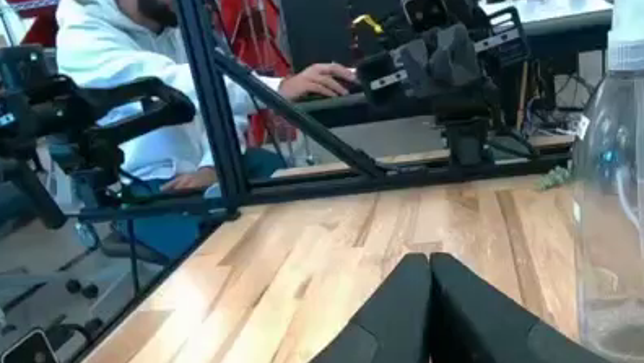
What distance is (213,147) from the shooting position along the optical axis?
2.573ft

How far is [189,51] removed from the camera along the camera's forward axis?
0.744 m

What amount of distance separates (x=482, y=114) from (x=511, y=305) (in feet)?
2.139

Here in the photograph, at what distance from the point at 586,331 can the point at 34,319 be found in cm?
266.1

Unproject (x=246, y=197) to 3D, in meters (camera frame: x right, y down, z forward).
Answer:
(-0.108, 0.024, 0.795)

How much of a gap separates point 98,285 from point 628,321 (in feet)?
8.863

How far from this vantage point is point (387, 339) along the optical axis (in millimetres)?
68

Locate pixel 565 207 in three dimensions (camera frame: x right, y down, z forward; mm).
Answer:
(263, 28, 543)

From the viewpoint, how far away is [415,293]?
0.269ft

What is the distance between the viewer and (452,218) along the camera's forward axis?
578 mm

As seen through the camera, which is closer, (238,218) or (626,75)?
(626,75)

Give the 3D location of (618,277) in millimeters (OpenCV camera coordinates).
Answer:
(161, 52, 269)

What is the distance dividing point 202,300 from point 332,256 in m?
0.136

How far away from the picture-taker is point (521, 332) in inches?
2.66

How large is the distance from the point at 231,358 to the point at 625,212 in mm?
308

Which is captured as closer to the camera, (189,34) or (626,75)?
(626,75)

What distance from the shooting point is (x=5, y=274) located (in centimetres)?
287.5

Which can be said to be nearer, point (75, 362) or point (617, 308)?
point (617, 308)

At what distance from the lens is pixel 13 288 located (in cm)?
278.7

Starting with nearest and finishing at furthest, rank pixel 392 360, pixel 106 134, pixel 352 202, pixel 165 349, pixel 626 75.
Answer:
pixel 392 360, pixel 626 75, pixel 165 349, pixel 352 202, pixel 106 134

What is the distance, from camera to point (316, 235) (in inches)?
24.47

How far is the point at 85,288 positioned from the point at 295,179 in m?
2.177

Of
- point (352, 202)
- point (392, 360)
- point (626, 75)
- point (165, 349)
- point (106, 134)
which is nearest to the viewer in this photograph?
point (392, 360)
